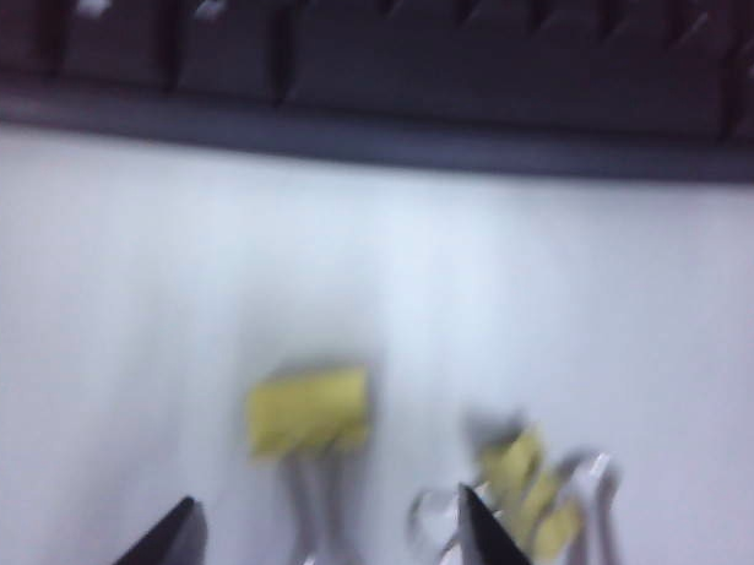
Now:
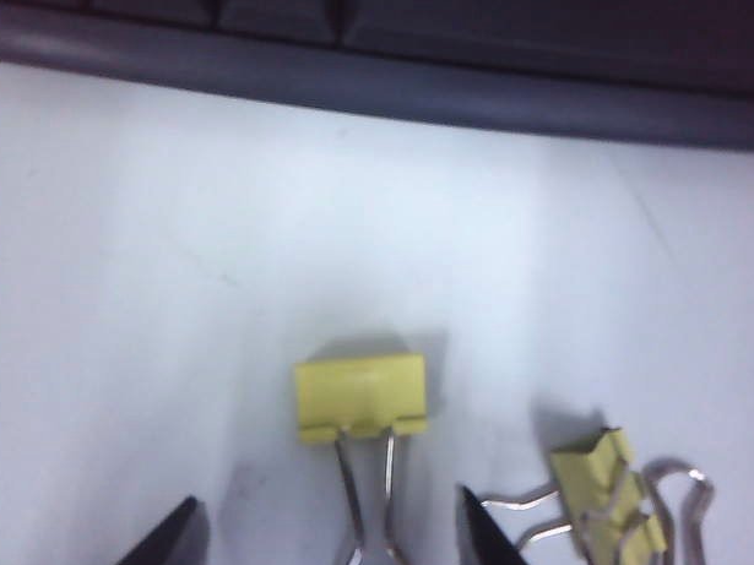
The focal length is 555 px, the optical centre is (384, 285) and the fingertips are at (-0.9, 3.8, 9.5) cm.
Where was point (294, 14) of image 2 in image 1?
[243, 76]
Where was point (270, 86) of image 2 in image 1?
[224, 137]
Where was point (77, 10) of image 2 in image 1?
[50, 74]
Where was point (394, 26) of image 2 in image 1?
[329, 85]
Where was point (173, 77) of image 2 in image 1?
[139, 131]
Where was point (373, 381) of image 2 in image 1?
[323, 393]
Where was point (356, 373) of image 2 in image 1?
[307, 386]
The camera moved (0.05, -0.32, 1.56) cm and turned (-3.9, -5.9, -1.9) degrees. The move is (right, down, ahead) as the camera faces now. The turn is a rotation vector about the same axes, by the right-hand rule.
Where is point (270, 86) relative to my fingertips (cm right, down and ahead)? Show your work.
Match in image 1: (224, 137)
Lens distortion: small
Without the rotation = (224, 137) rotated by (3.9, 5.9, 1.9) degrees = (287, 95)
Shift in x = 287 - 270 = 17 px
Pixels from centre = 287 - 384 = -97 px
Depth = (focal length * move right - pixels from centre * move ahead) / shift = (555 * 0.05 - (-97) * 1.56) / 17 = (27.75 - (-151.32)) / 17 = 179.07 / 17 = 10.5 cm
Right of the camera = (x - centre x) * depth / focal length = (270 - 384) * 10.5 / 555 = -2.2 cm
Down from the camera = (y - centre y) * depth / focal length = (86 - 285) * 10.5 / 555 = -3.8 cm
Offset = (right, down, depth) - fingertips = (-2.2, -3.8, 10.5) - (-0.9, 3.8, 9.5) = (-1.3, -7.6, 1.0) cm
Would the fingertips close on that exact spot? no
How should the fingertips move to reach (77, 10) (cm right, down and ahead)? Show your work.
Match in image 1: (50, 74)
Lens distortion: small
Without the rotation = (50, 74) rotated by (3.9, 5.9, 1.9) degrees = (123, 32)
Shift in x = 123 - 77 = 46 px
Pixels from centre = 123 - 384 = -261 px
Depth = (focal length * move right - pixels from centre * move ahead) / shift = (555 * 0.05 - (-261) * 1.56) / 46 = (27.75 - (-407.16)) / 46 = 434.91 / 46 = 9.5 cm
Right of the camera = (x - centre x) * depth / focal length = (77 - 384) * 9.5 / 555 = -5.3 cm
Down from the camera = (y - centre y) * depth / focal length = (10 - 285) * 9.5 / 555 = -4.7 cm
Offset = (right, down, depth) - fingertips = (-5.3, -4.7, 9.5) - (-0.9, 3.8, 9.5) = (-4.4, -8.5, 0.0) cm
Would the fingertips close on that exact spot? no
